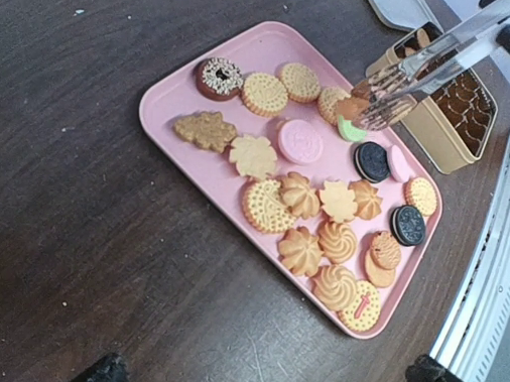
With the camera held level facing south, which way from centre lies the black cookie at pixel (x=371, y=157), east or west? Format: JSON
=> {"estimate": "west"}
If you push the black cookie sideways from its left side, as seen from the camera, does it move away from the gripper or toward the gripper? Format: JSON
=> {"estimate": "away from the gripper"}
